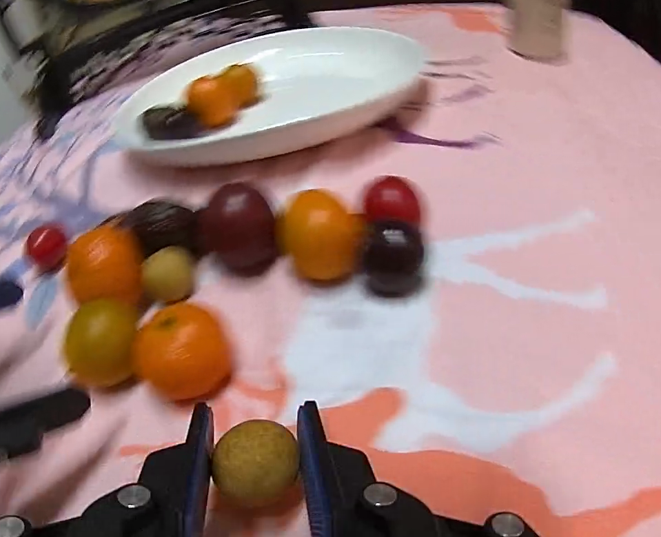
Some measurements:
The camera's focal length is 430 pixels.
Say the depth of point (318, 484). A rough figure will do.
8cm

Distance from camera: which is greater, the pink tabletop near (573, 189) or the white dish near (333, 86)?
The white dish

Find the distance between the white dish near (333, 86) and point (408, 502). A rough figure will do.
33cm

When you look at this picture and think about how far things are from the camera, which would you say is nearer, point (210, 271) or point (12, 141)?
Point (210, 271)

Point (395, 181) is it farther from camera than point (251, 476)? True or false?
True

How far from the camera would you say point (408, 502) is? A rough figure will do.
8cm

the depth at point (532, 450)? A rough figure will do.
12cm

